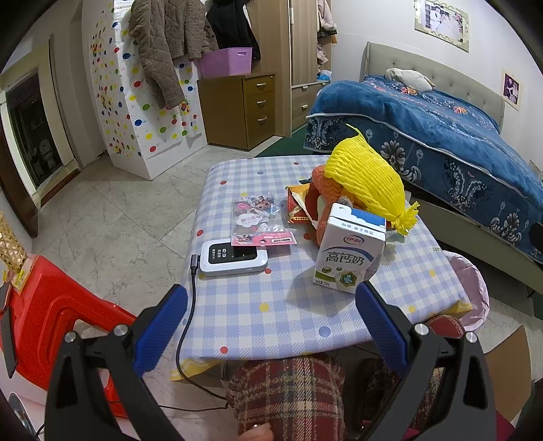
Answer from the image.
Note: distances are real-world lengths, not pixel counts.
What distance is there between the spot at 178,134 and the spot at 120,330? A rough figure will do.
Answer: Roughly 161 cm in a straight line.
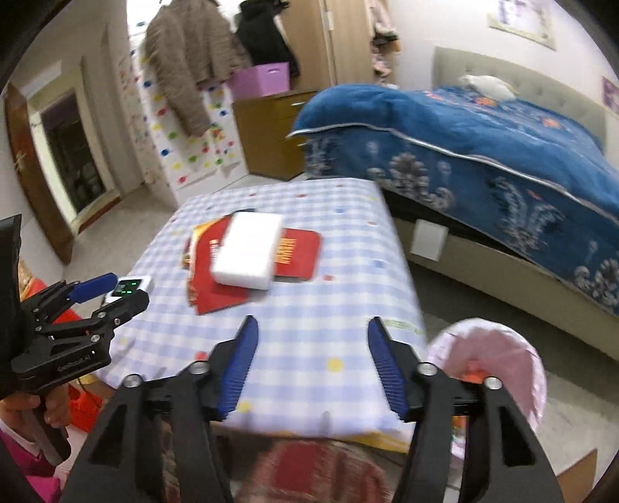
What distance is there between the spot at 216,384 and the spot at 164,210? A rough figure will do.
Answer: Roughly 192 cm in a straight line.
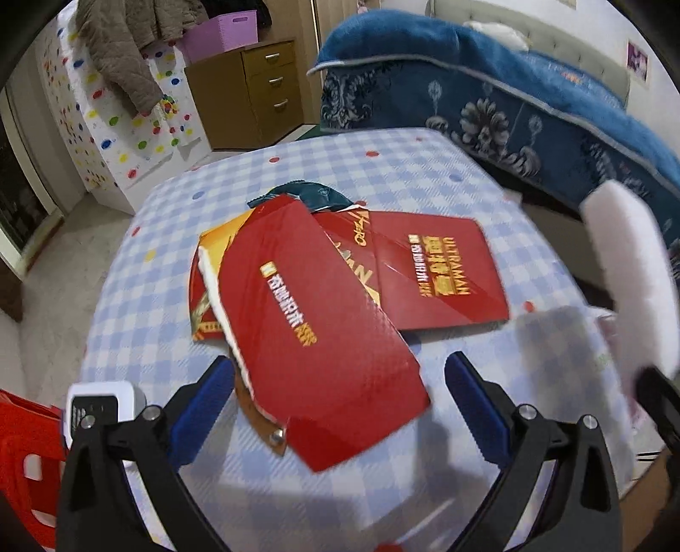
What distance is there between the spot at 472,84 and the spot at 292,125? A rough figure will do.
Answer: Roughly 125 cm in a straight line.
